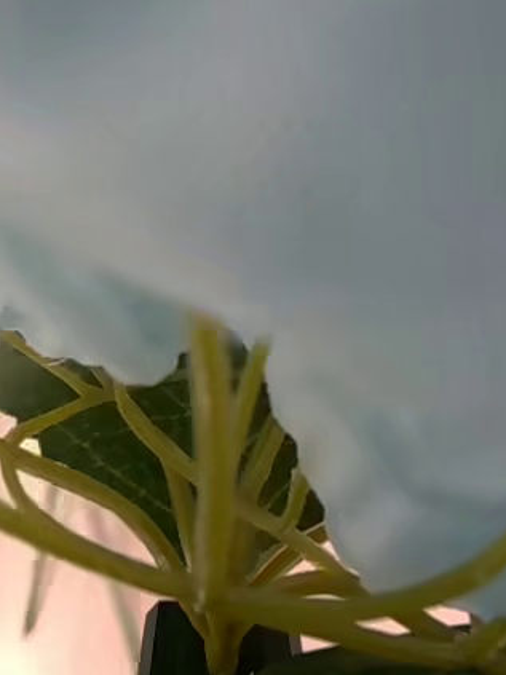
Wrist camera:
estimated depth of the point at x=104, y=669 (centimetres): 40.7
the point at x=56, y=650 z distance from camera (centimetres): 43.8
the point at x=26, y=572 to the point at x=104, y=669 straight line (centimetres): 10.9
